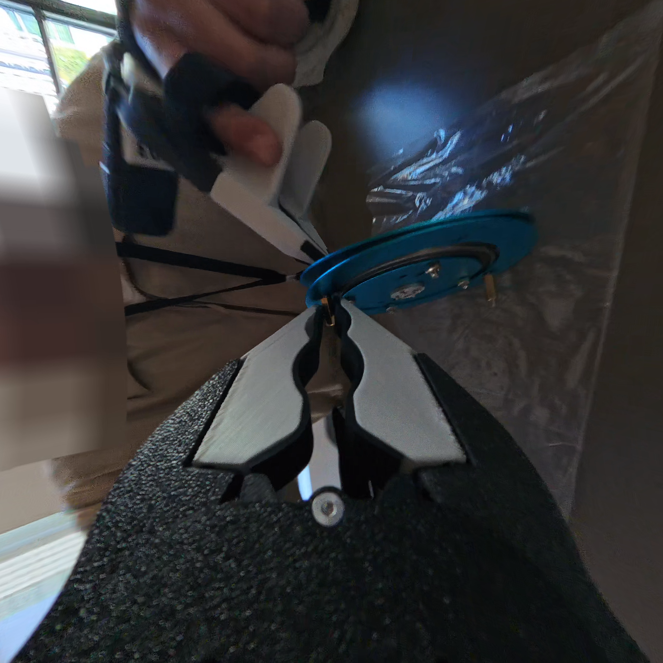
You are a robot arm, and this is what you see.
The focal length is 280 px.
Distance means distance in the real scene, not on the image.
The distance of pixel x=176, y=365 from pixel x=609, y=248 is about 40.6 centimeters.
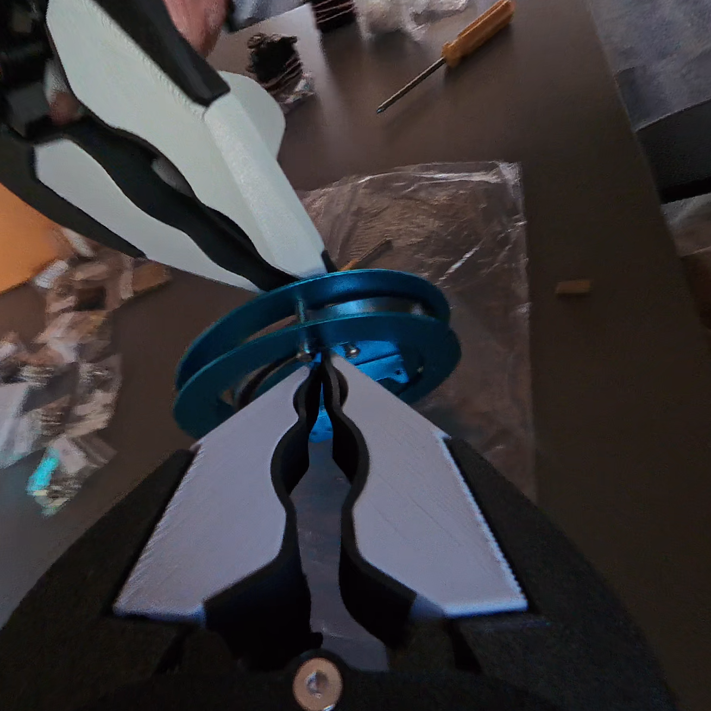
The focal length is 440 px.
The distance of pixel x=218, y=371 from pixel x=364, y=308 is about 5.3 centimeters.
